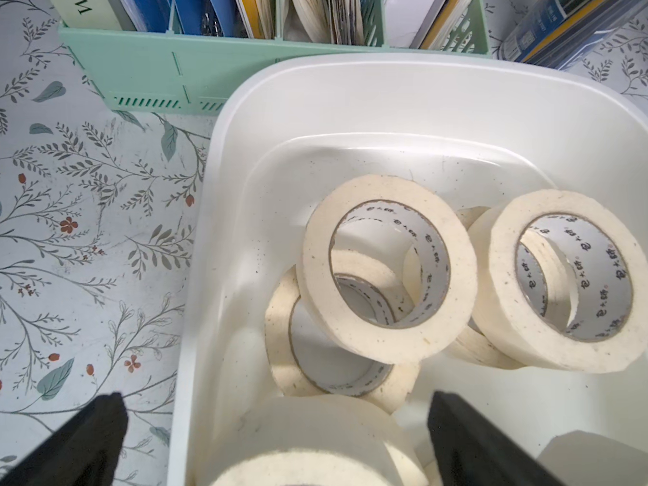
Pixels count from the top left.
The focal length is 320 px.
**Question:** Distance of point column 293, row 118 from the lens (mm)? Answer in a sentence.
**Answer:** The distance between the lens and point column 293, row 118 is 266 mm.

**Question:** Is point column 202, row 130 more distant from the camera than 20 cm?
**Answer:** yep

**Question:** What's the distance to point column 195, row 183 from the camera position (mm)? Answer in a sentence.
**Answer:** Point column 195, row 183 sits 284 mm from the camera.

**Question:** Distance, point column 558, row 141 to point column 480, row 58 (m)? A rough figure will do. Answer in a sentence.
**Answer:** The estimated distance from point column 480, row 58 to point column 558, row 141 is 0.10 m.

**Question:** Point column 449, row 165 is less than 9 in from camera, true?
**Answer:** nope

